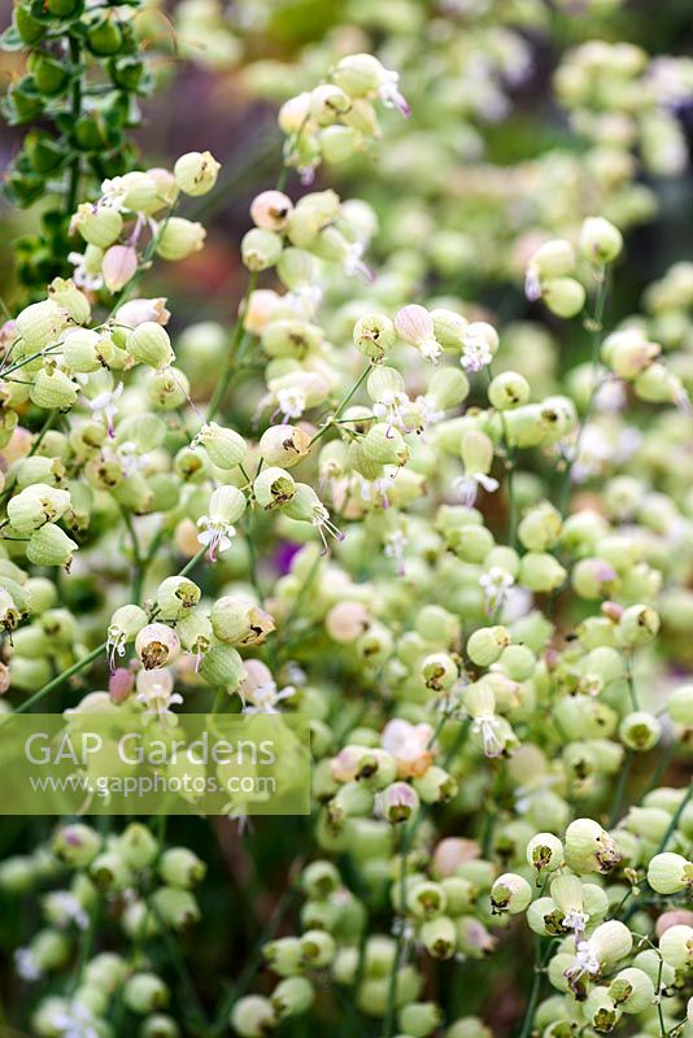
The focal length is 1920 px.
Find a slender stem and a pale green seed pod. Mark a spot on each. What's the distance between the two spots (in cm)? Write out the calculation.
Slender stem: at (595, 380), depth ≈ 53.6 cm
Pale green seed pod: at (240, 622), depth ≈ 43.6 cm
Difference in the image plane ≈ 11.2 cm
Depth difference = 53.6 − 43.6 = 10.0 cm
Distance = √(difference in the image plane² + depth difference²) = √(11.2² + 10.0²) = 15.0 cm
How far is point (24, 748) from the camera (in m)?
0.538
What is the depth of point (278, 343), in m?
0.505
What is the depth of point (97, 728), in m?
0.489
